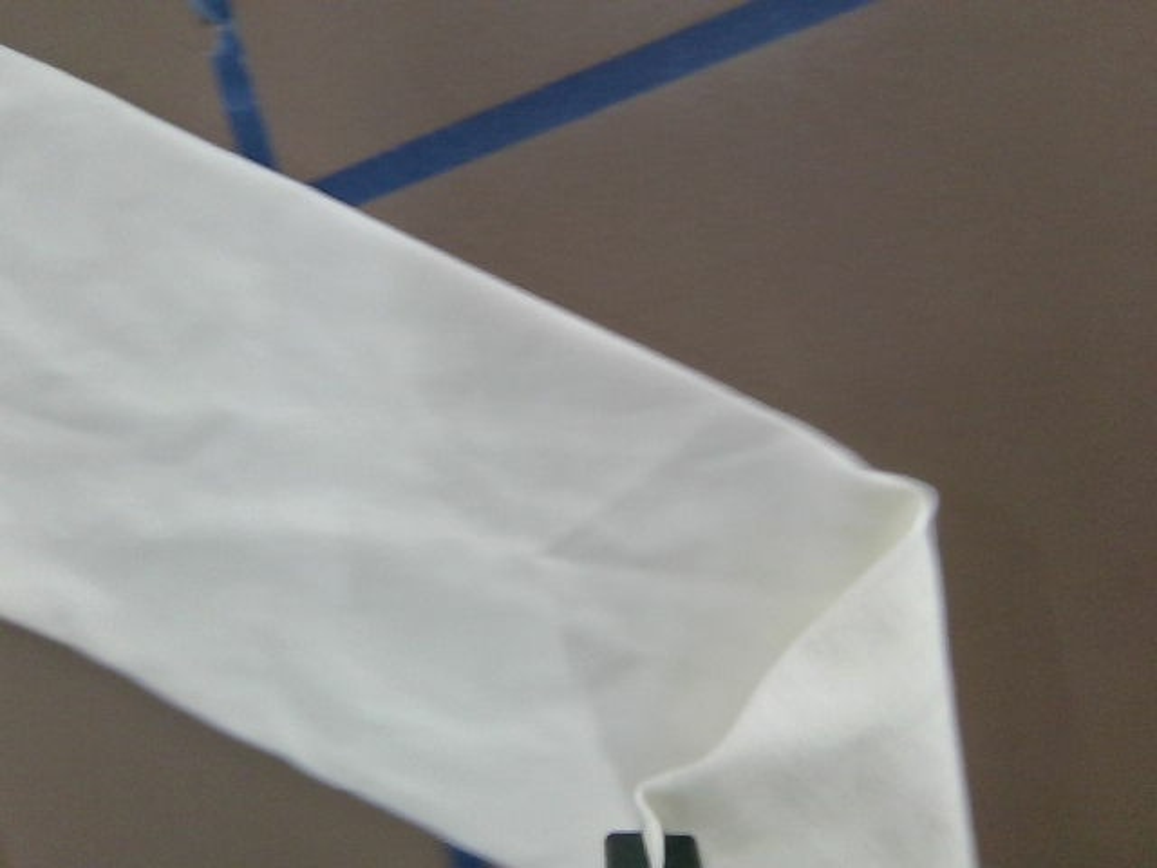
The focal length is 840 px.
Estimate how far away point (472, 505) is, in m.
0.203
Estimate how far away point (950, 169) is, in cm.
17.4
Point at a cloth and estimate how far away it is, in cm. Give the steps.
Location: (539, 592)
Endpoints: (331, 782), (557, 307)
Apparent size = sqrt((557 - 331)^2 + (782 - 307)^2) = 526 px
Actual size ≈ 13.4 cm
Depth = focal length * actual size / apparent size = 840 * 13.4 / 526 = 21.4 cm
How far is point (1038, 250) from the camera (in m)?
0.170
